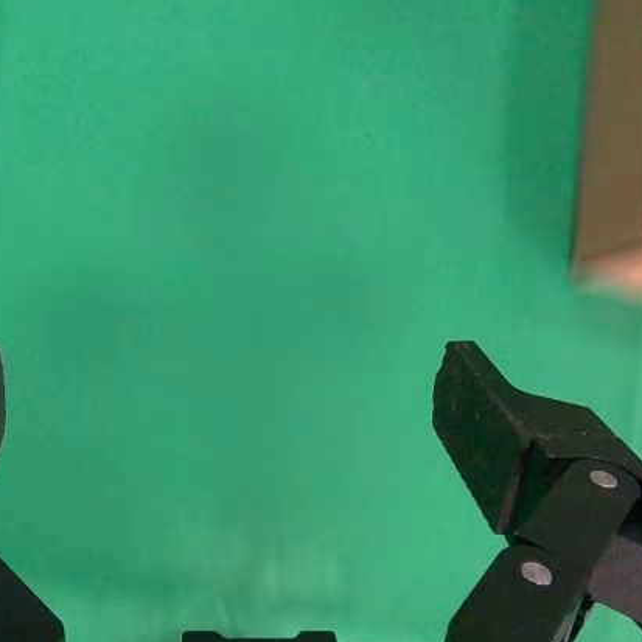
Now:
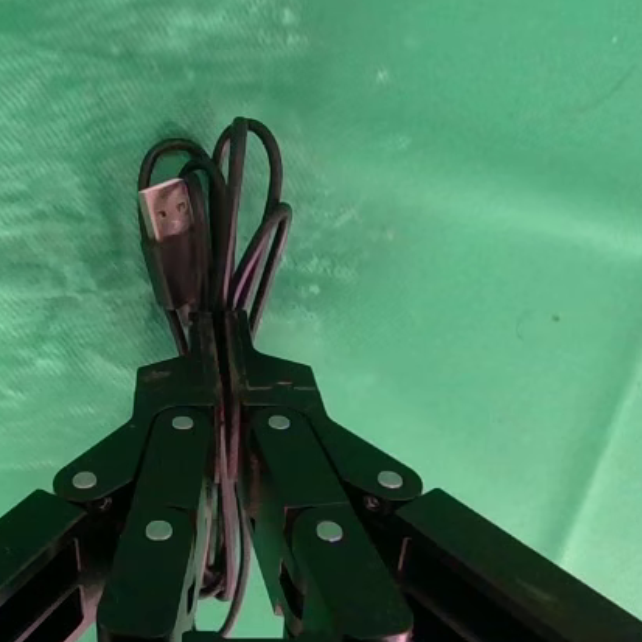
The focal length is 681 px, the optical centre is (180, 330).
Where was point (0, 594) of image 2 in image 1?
on the gripper
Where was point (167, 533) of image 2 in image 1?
on the gripper
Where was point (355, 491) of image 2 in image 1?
on the gripper
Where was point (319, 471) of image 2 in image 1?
on the gripper
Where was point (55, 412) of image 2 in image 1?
out of view
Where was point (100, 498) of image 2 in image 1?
on the gripper
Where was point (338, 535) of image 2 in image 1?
on the gripper
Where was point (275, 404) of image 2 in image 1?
on the gripper
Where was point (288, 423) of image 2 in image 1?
on the gripper
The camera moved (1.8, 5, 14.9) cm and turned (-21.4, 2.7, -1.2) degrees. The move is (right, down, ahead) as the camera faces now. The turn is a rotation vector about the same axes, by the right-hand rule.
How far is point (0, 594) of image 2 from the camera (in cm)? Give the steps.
In image 1: it moves with the camera, so can't triangulate
Depth by eye ≈ 8.2 cm
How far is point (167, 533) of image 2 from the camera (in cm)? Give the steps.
In image 1: it moves with the camera, so can't triangulate
Depth by eye ≈ 9.0 cm
